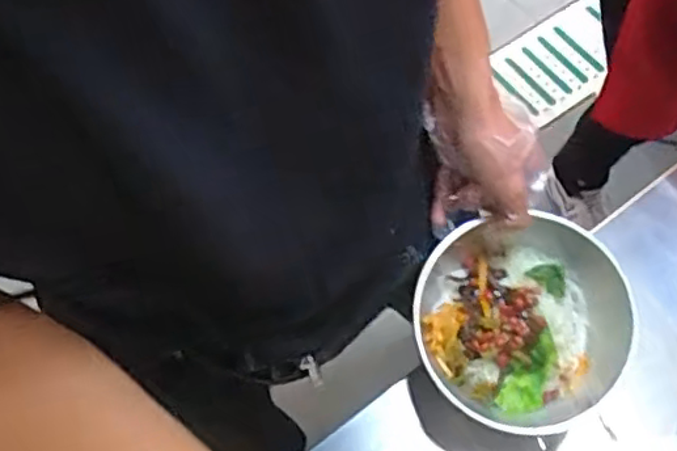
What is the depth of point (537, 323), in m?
0.614
